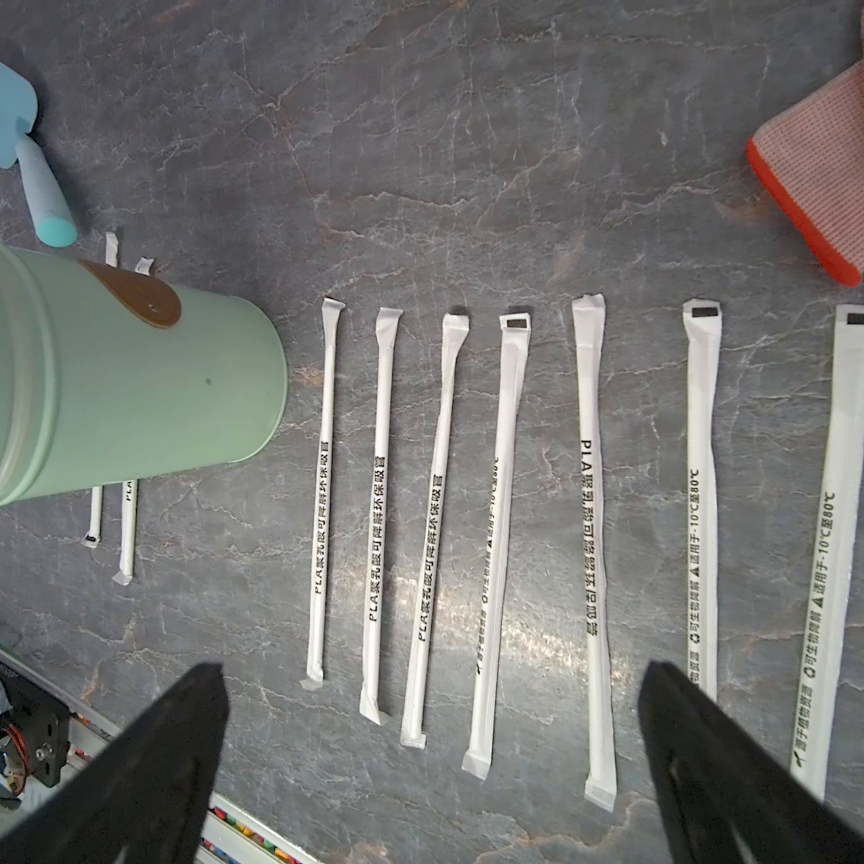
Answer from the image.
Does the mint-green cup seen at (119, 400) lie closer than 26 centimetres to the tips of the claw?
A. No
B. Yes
B.

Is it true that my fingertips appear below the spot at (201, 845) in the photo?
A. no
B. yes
A.

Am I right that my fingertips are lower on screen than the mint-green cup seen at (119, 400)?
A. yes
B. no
A.

